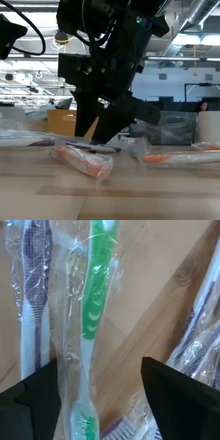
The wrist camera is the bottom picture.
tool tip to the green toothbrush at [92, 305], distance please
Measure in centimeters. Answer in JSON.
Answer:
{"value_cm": 3.4}
